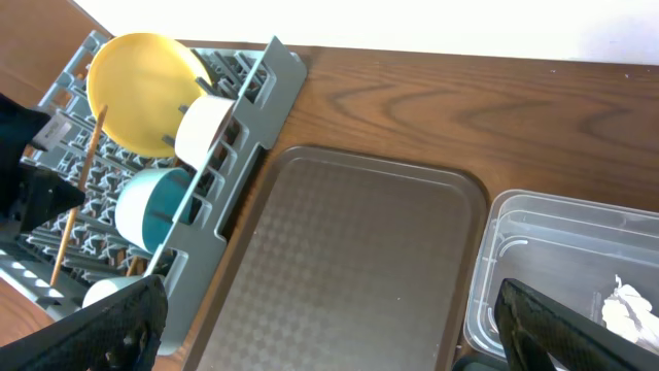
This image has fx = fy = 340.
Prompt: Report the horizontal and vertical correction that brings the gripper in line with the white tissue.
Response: To center the white tissue on the tool axis, the gripper moves 0.261 meters to the right and 0.154 meters down.

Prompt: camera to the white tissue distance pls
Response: The distance from the camera to the white tissue is 0.286 meters.

